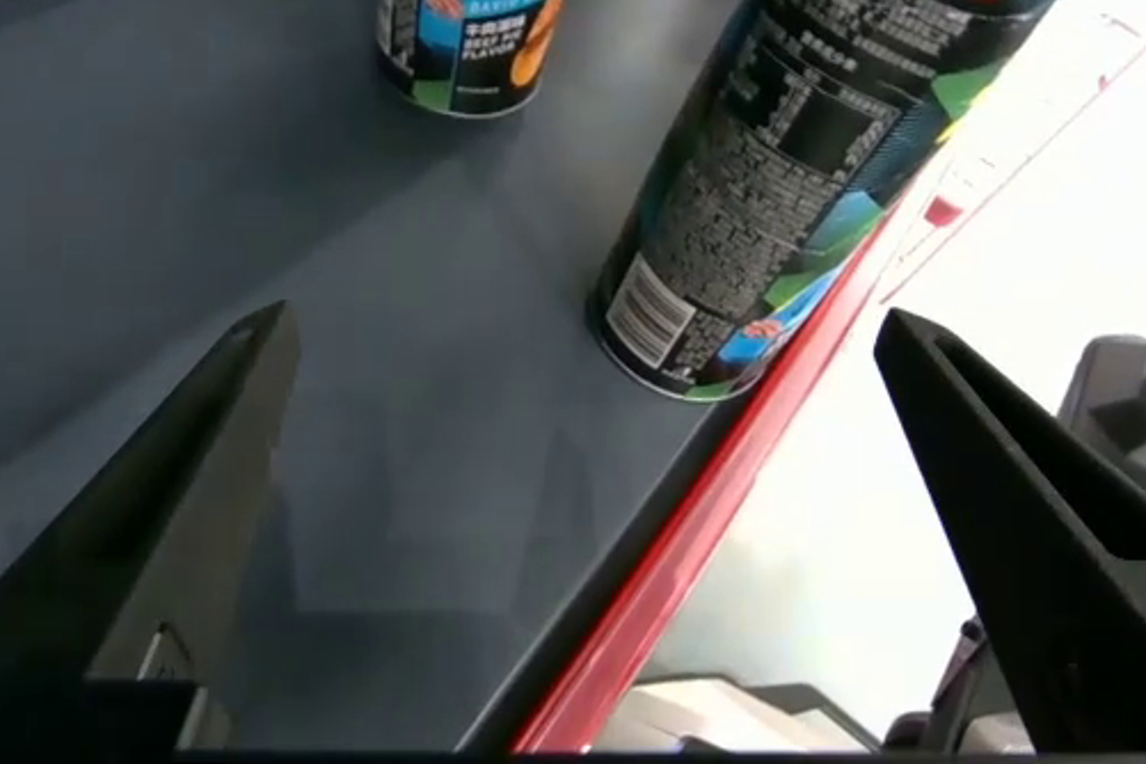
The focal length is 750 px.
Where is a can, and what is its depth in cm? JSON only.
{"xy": [470, 1], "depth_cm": 23.7}
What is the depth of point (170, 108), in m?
0.263
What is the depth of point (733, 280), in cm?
19.9
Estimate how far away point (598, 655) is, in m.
0.197
